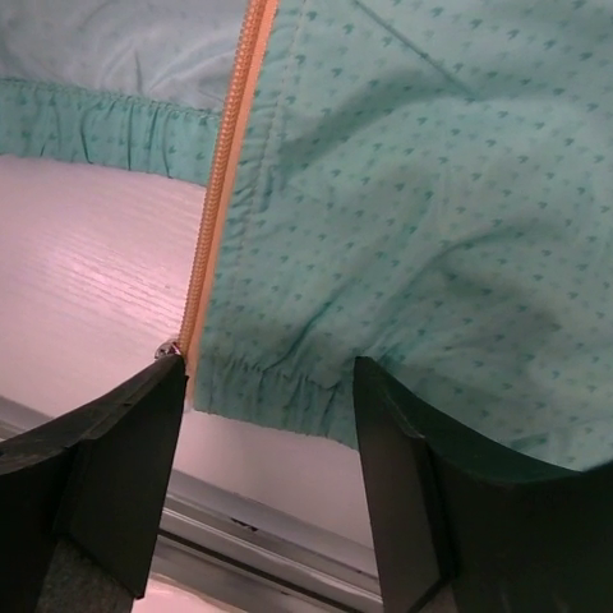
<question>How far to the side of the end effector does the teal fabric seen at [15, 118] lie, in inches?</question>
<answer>left 3.1 inches</answer>
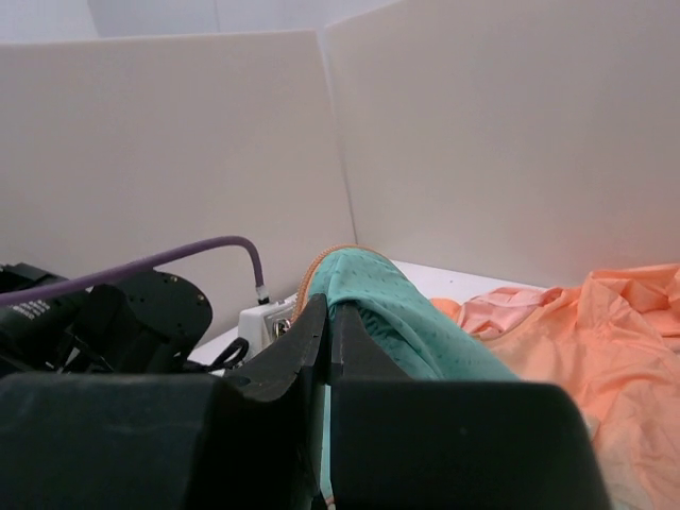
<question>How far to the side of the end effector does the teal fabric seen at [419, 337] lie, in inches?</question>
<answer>right 1.2 inches</answer>
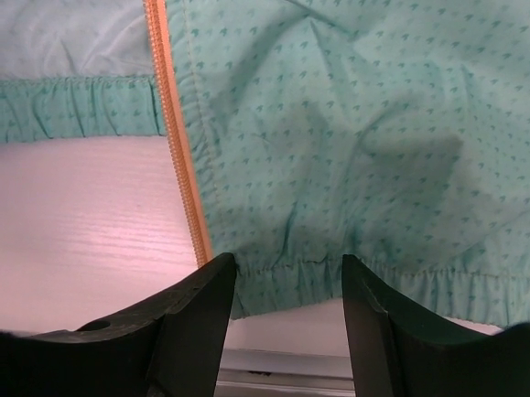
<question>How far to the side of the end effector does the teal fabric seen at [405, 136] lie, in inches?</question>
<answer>right 1.7 inches</answer>
